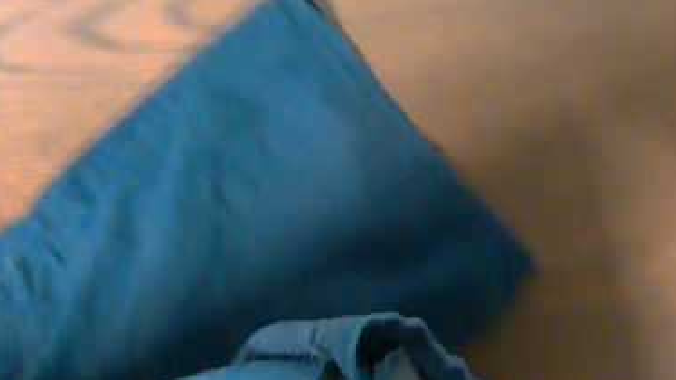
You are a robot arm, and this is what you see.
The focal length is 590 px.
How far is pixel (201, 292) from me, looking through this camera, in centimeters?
Approx. 40.1 centimeters.
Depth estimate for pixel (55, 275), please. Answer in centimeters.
Approx. 44.6 centimeters.
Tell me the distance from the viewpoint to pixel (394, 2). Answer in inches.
Approx. 16.0 inches.
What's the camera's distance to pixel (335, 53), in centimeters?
Approx. 41.3 centimeters.
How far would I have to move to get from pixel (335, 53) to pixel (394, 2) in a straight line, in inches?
Approx. 2.2 inches.
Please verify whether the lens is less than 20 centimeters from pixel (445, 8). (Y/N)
N.
